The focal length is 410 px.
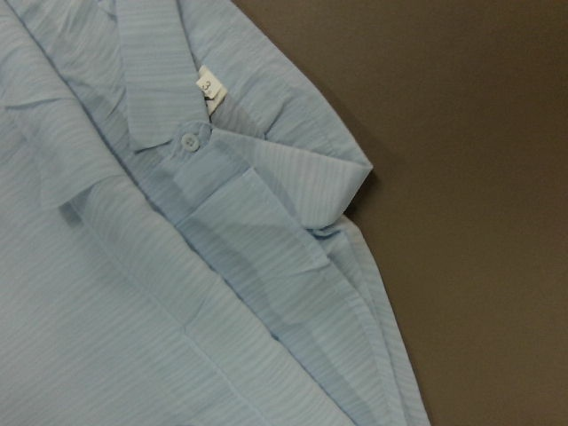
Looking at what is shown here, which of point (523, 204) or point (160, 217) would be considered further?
point (160, 217)

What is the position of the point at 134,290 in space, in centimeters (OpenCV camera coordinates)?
(-10.9, 5.7, 29.6)

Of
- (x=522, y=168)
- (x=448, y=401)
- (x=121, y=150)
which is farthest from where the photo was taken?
(x=121, y=150)

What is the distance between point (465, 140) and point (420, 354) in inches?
5.25

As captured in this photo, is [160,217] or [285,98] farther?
[160,217]

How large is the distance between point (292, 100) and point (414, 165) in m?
0.085

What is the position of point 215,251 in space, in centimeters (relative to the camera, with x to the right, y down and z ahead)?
(-4.8, 2.7, 27.9)

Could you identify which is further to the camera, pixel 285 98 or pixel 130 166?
pixel 130 166

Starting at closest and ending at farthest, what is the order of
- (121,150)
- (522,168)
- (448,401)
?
(522,168), (448,401), (121,150)

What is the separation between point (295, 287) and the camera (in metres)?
0.266

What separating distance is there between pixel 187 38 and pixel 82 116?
0.092 m

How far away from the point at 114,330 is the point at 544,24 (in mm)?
338

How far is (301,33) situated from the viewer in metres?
0.253

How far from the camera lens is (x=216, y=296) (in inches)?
11.08

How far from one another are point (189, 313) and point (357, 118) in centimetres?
17.4

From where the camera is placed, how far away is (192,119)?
0.272m

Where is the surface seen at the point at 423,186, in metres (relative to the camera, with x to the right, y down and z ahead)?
(0.083, -0.015, 0.246)

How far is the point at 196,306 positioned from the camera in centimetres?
28.6

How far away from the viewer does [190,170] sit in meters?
0.276

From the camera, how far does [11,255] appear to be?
0.313 m

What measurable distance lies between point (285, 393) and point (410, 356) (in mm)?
87

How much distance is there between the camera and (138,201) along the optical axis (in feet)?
0.935

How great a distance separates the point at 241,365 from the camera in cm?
28.1
